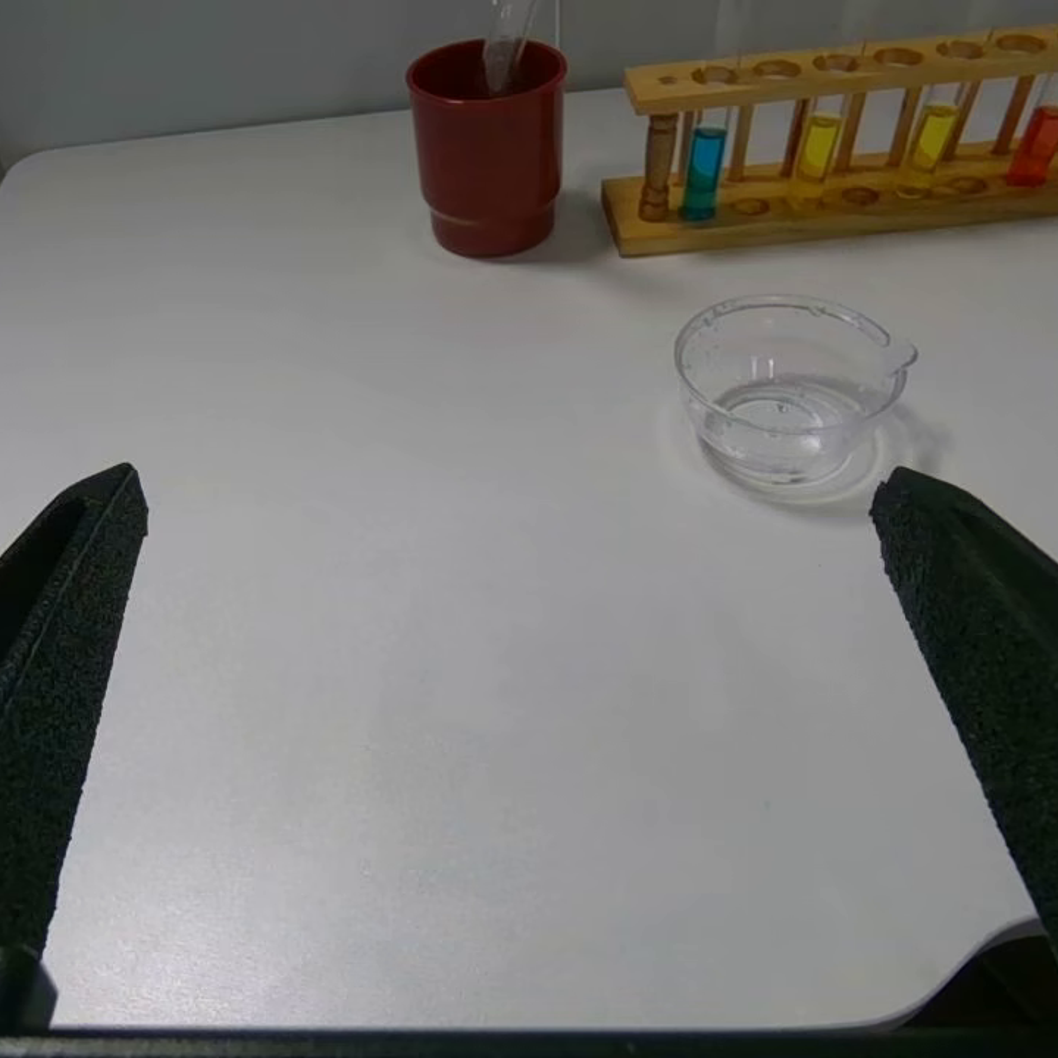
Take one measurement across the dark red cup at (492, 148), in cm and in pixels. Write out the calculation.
Real size ≈ 7.4 cm
Edge pixels: (416, 146), (560, 150)
Apparent size = √((560 − 416)² + (150 − 146)²) = 144 px
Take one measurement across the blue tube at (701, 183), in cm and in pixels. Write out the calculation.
Real size ≈ 4.5 cm
Edge pixels: (696, 219), (709, 128)
Apparent size = √((709 − 696)² + (219 − 128)²) = 92 px
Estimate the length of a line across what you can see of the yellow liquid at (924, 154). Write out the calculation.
Real size ≈ 4.9 cm
Edge pixels: (908, 197), (943, 105)
Apparent size = √((943 − 908)² + (197 − 105)²) = 98 px
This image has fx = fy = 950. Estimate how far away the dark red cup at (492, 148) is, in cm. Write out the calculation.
Distance = focal length × real size ÷ apparent size = 950 × 7.4 ÷ 144 = 48.8 cm
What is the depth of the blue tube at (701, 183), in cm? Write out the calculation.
Distance = focal length × real size ÷ apparent size = 950 × 4.5 ÷ 92 = 46.5 cm
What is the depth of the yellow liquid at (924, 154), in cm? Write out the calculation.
Distance = focal length × real size ÷ apparent size = 950 × 4.9 ÷ 98 = 47.5 cm
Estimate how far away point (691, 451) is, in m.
0.40
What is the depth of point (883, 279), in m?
0.46
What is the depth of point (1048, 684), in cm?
8.8
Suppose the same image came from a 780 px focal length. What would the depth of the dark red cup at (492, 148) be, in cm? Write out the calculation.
Distance = focal length × real size ÷ apparent size = 780 × 7.4 ÷ 144 = 40.1 cm
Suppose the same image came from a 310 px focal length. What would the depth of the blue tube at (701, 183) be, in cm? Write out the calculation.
Distance = focal length × real size ÷ apparent size = 310 × 4.5 ÷ 92 = 15.2 cm
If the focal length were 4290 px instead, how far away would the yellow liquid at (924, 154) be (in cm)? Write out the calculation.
Distance = focal length × real size ÷ apparent size = 4290 × 4.9 ÷ 98 = 214.5 cm
